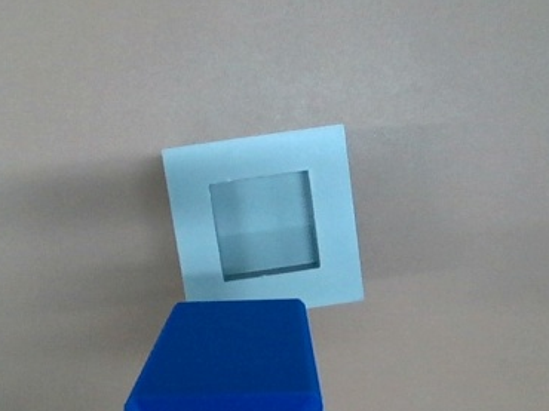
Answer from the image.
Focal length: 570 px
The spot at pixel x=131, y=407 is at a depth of thirteen centimetres.
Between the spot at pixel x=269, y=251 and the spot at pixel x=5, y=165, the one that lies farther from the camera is the spot at pixel x=5, y=165.
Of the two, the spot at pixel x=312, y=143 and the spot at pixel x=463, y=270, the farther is the spot at pixel x=463, y=270.
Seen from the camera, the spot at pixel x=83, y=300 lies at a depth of thirty-six centimetres.
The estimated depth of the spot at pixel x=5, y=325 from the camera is thirty-six centimetres.
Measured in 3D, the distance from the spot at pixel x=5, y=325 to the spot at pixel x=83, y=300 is five centimetres.
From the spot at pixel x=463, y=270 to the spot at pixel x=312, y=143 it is sixteen centimetres.
